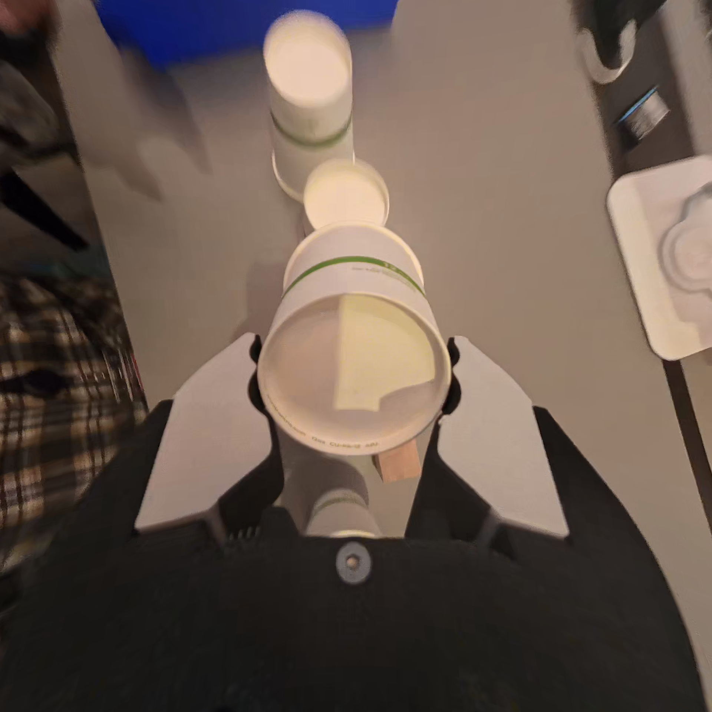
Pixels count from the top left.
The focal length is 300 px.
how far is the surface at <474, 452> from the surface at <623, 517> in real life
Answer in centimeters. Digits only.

2.9

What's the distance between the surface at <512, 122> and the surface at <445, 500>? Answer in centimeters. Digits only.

44.7

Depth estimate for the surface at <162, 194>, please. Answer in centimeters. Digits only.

31.0

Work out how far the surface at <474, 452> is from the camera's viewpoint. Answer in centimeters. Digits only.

7.3

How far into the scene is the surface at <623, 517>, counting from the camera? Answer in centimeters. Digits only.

6.0

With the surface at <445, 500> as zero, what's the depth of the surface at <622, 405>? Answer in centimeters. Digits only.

28.5

